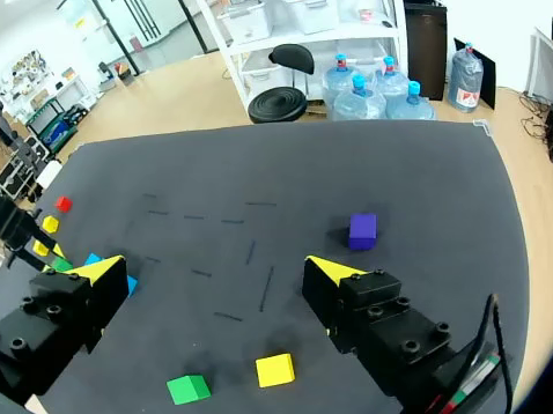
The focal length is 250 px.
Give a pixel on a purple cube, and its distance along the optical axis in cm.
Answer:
(363, 230), 26.2 cm

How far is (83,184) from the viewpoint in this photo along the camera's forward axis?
1.641 ft

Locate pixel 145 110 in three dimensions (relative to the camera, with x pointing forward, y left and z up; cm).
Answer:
(235.7, 148.3, 110.2)

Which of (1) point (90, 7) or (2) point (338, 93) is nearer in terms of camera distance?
(2) point (338, 93)

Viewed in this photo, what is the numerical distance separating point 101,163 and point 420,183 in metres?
0.72

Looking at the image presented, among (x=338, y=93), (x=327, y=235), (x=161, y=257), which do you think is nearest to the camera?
(x=327, y=235)

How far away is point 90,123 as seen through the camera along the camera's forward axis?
2741 millimetres

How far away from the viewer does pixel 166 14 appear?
7.874ft

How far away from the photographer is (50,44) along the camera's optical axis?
2.02m

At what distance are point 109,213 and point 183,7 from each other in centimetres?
338.9

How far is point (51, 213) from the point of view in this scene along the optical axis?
465 millimetres

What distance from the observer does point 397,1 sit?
809mm

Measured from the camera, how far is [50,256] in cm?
37.4

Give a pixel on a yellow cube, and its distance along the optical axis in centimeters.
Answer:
[274,369], 19.8 centimeters

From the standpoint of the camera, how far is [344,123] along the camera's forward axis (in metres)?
0.40

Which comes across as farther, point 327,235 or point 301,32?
point 301,32

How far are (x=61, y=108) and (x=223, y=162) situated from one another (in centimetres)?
441.5

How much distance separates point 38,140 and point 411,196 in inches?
163.34

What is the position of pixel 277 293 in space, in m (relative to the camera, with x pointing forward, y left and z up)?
(0.272, -0.004, -0.099)
